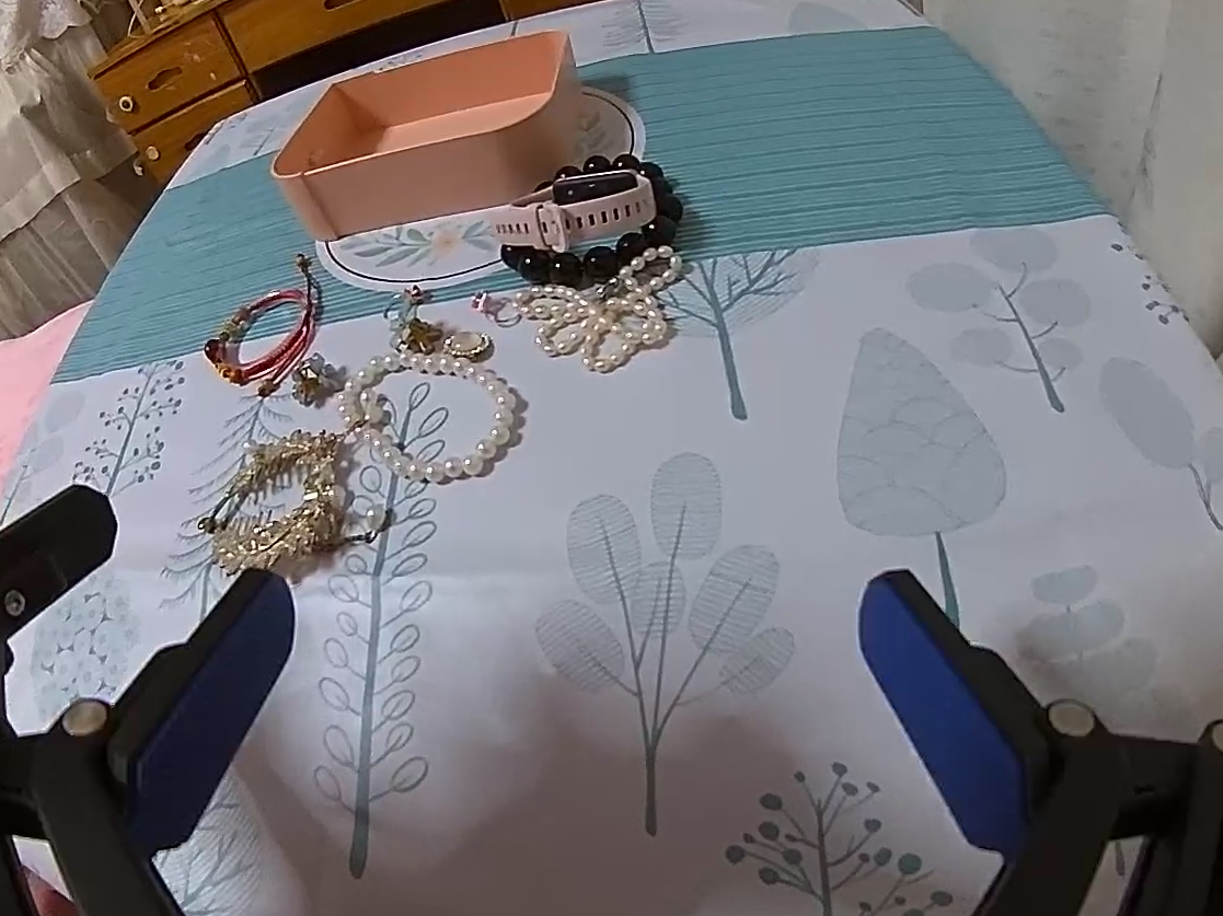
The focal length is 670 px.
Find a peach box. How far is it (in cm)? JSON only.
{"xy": [402, 120], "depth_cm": 44.2}
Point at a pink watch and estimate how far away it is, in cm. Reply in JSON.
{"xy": [578, 209], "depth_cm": 26.0}
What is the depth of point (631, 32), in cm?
46.2
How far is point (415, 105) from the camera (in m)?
0.432
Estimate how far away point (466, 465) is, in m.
0.238
